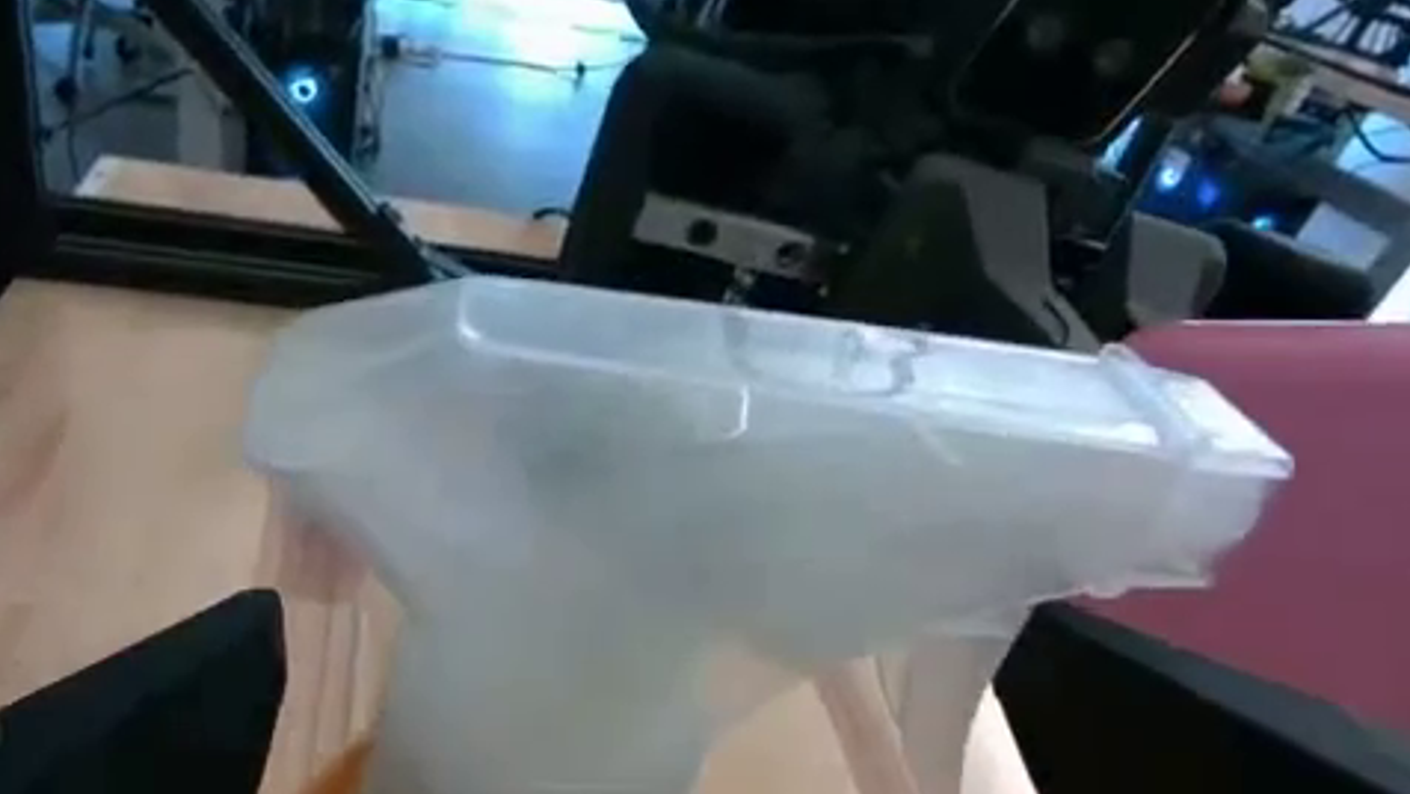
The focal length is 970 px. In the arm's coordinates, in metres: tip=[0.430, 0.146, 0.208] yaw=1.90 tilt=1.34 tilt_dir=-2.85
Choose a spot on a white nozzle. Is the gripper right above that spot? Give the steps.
White nozzle: at (759, 511)
Going straight down, the gripper lands: below the picture
Offset right in the picture ≈ -0.004 m
Offset up in the picture ≈ -0.025 m (measured parallel to the ground, though from here the point appears above the landing spot)
Picture right, in the arm's axes = (cos(yaw), sin(yaw)) = (cos(1.90), sin(1.90)) = (-0.323, 0.946)
Picture up, in the arm's axes = (-sin(yaw), cos(yaw)) = (-0.946, -0.323)
Move = offset right * picture right + offset up * picture up = -0.004 * (-0.323, 0.946) + (-0.025) * (-0.946, -0.323) = (0.025, 0.004) m
Target = tip + move = (0.430, 0.146) + (0.025, 0.004) = (0.455, 0.150) m
Length of the move = sqrt(0.025^2 + 0.004^2) = 0.025 m
Lined up (within 0.02 m)? 0.025 >= 0.02, so no
